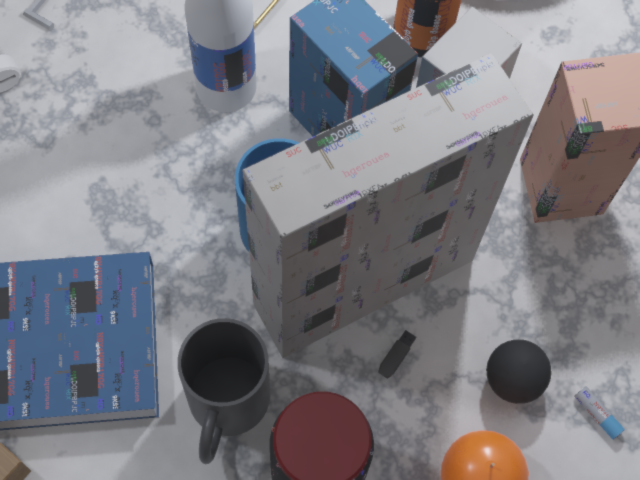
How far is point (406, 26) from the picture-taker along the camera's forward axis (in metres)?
1.118

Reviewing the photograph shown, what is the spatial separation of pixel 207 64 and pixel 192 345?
26.6cm

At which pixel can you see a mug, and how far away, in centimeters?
(224, 376), 102.1 centimeters

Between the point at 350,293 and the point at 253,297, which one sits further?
the point at 253,297

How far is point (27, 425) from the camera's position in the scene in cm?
100.0

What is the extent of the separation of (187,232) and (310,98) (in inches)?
6.68

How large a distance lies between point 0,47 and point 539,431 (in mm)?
640

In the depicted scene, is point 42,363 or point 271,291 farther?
point 42,363

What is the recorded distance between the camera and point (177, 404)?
1.014 metres

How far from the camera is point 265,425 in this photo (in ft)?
3.311

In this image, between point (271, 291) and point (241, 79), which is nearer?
point (271, 291)

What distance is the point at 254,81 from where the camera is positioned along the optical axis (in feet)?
3.648

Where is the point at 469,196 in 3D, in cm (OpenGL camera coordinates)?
(11.6, 3.4, -89.6)

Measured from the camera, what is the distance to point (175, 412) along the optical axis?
1011 mm

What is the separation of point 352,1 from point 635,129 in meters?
0.259

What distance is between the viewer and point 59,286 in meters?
1.018

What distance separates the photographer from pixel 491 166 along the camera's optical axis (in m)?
0.859

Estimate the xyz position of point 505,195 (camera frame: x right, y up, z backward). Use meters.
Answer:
(0.177, 0.043, -1.099)
